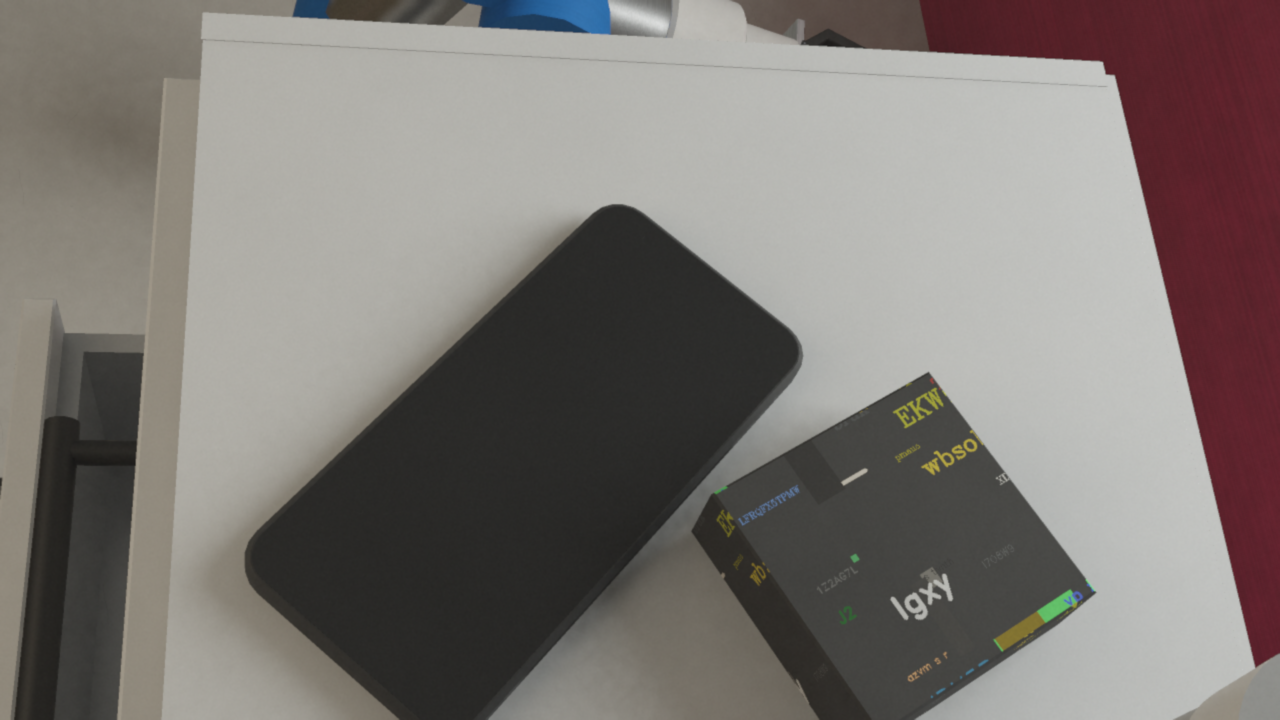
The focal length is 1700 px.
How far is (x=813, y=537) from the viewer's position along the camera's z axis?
1.449ft

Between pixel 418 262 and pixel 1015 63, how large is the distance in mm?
214

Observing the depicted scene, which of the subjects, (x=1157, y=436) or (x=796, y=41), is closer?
(x=1157, y=436)

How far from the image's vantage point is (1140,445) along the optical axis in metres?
0.505

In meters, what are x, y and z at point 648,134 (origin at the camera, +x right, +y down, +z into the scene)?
(0.003, -0.070, 0.526)

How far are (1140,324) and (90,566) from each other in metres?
0.418

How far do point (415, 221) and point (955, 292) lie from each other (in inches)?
6.48

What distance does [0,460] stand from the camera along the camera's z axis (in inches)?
46.66

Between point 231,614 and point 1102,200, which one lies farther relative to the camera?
point 1102,200

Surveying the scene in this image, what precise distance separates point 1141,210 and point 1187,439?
81mm

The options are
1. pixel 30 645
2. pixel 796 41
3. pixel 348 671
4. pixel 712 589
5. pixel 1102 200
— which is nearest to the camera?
pixel 348 671

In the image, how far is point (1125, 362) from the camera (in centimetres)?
51.8

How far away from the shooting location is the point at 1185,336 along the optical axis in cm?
106.7

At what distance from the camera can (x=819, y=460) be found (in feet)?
1.484

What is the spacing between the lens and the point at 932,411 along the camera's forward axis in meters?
0.465

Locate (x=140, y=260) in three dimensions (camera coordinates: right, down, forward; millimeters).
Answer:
(-375, -75, 1275)

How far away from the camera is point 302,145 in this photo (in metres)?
0.502

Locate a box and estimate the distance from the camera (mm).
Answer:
(889,559), 442 mm
